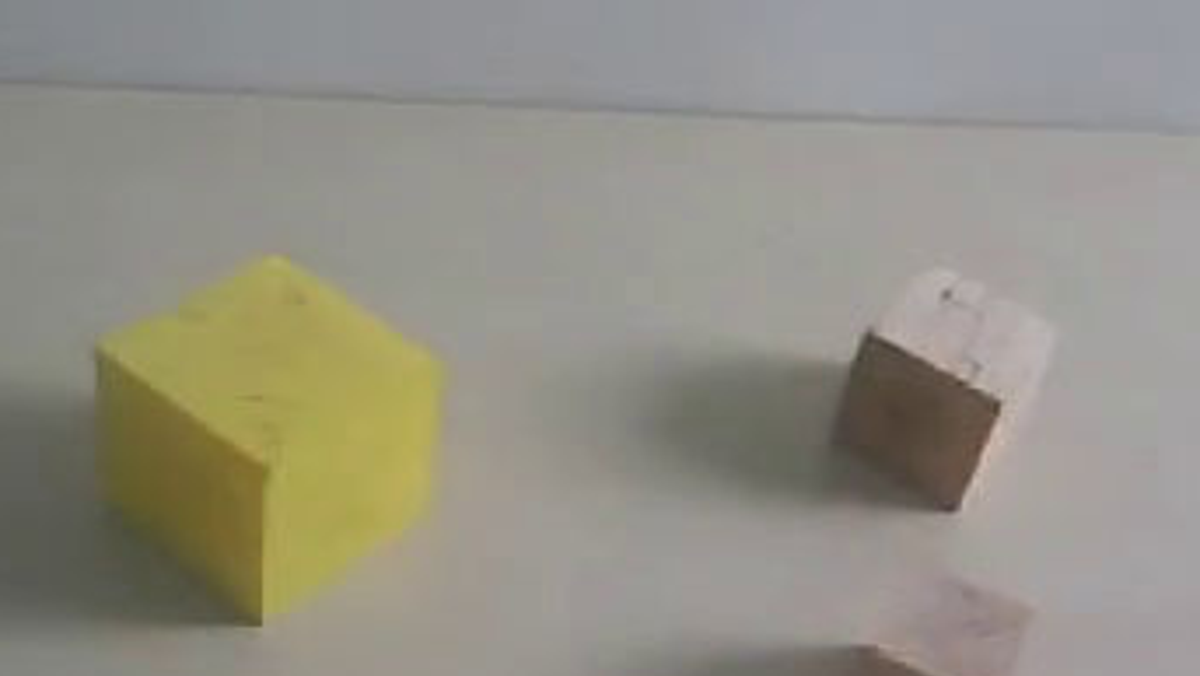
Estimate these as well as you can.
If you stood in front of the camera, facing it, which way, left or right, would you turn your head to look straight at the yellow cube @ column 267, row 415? right
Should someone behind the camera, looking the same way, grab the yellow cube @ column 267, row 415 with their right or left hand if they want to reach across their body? right
